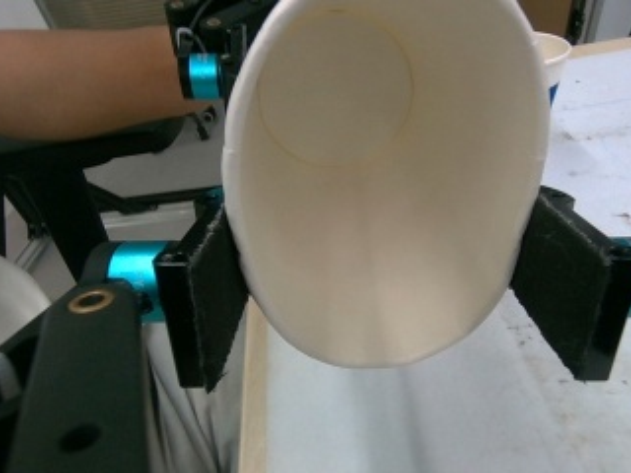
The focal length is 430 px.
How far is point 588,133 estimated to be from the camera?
14.98 inches

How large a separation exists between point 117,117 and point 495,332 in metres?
0.362

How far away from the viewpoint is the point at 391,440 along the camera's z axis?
0.666ft

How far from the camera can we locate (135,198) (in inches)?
68.23

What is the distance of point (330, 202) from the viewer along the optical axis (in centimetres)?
14.1

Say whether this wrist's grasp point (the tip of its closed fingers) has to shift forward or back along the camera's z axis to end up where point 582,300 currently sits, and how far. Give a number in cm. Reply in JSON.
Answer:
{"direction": "back", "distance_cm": 3.7}

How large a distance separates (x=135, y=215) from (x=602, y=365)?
1793mm

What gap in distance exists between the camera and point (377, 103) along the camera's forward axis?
0.141m

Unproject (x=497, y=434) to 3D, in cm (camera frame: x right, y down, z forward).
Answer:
(8.6, 9.4, 19.6)

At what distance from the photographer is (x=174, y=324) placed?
0.077 m

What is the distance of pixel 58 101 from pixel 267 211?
14.11 inches

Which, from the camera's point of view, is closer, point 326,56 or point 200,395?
point 326,56

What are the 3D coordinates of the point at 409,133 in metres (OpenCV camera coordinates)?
(0.031, -0.035, 0.141)

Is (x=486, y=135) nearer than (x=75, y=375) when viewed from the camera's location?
No

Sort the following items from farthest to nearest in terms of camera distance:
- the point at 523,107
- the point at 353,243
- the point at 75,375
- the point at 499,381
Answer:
1. the point at 499,381
2. the point at 353,243
3. the point at 523,107
4. the point at 75,375

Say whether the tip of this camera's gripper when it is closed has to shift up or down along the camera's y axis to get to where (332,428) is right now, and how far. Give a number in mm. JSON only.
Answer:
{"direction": "down", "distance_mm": 90}

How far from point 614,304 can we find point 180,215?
168.0cm

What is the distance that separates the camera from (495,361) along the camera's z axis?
0.224 m

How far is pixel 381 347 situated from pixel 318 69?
8.5 centimetres

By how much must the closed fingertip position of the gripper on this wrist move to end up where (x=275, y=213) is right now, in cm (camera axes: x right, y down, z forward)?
(-2.7, -1.2, 0.0)

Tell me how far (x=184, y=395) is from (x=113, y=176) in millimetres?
1907

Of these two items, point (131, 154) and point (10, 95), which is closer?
point (10, 95)

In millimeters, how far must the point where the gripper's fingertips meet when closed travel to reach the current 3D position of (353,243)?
18

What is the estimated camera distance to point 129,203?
1.717 m

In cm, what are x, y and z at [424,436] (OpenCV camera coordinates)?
(5.3, 9.6, 20.2)

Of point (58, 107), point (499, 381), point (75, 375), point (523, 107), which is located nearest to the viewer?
point (75, 375)

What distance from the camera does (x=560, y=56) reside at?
296 millimetres
